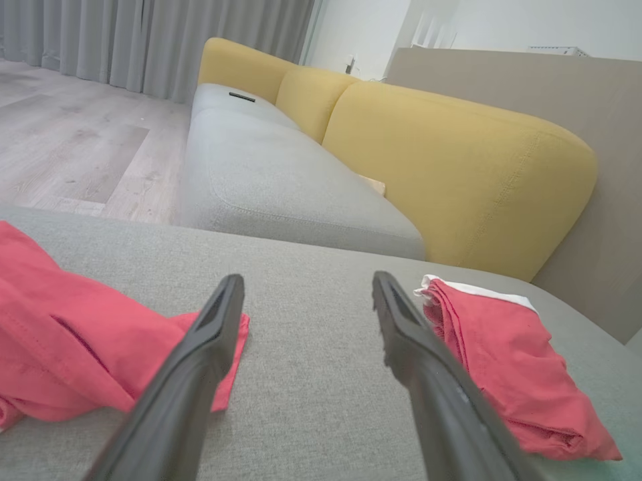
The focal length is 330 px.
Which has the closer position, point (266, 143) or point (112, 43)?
point (266, 143)

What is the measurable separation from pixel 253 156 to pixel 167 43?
3026 mm

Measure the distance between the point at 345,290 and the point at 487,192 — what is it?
1.841 ft

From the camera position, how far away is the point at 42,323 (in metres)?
0.148

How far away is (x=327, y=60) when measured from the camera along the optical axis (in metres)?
2.712

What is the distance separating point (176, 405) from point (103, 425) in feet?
0.529

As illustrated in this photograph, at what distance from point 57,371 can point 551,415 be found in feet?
1.104

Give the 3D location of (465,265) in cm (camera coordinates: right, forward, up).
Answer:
(35.8, 82.6, -6.3)

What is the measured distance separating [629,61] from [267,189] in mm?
958

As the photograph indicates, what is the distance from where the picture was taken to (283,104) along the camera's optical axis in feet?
8.029

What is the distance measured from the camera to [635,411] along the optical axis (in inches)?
14.48

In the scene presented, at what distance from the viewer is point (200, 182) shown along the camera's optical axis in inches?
28.67

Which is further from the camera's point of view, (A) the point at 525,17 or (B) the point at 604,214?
(A) the point at 525,17

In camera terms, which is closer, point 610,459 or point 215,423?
point 215,423

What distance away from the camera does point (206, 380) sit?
0.071 m

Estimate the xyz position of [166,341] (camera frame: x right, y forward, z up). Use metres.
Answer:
(-0.091, 0.186, -0.060)

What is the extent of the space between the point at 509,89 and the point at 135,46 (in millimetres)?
3234

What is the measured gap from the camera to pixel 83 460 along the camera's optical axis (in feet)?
0.499

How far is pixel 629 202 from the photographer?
0.779 meters

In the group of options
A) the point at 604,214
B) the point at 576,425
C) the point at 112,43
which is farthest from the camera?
the point at 112,43

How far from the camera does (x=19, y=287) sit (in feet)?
0.584

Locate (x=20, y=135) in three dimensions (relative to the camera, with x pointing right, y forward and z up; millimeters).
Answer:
(-1348, 1376, 474)

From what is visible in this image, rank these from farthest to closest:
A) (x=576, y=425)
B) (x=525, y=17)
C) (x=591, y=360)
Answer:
(x=525, y=17) > (x=591, y=360) > (x=576, y=425)
